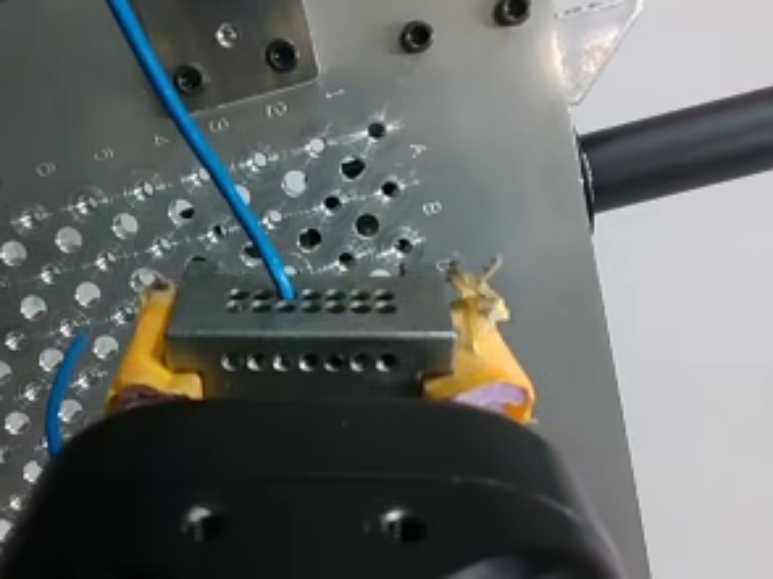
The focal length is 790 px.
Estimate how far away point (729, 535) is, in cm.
35.0
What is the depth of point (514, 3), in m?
0.27
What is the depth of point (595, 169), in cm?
31.8
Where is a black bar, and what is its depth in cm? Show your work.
Pixel: (763, 130)
Opposite edges: (722, 102), (741, 176)
Apparent size = sqrt((741 - 722)^2 + (176 - 102)^2) = 76 px
Physical size: about 3.2 cm
Depth = focal length * physical size / apparent size = 790 * 3.2 / 76 = 33.3 cm
